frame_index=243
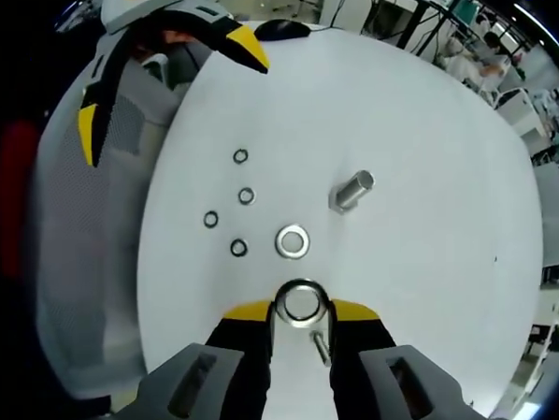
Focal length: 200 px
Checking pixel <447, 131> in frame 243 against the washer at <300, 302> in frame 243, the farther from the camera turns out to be pixel <447, 131> in frame 243.
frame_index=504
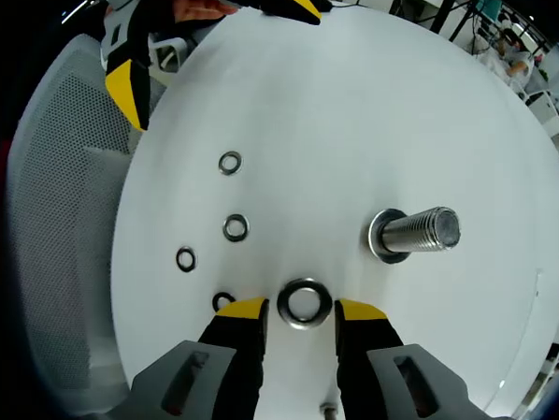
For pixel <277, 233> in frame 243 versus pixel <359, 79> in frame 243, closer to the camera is pixel <277, 233> in frame 243.
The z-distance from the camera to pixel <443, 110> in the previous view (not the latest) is 0.252 m.
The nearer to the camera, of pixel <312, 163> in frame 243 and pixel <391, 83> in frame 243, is pixel <312, 163> in frame 243.
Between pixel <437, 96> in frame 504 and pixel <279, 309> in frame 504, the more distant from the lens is pixel <437, 96> in frame 504.
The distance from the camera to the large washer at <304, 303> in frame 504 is 0.119 m.
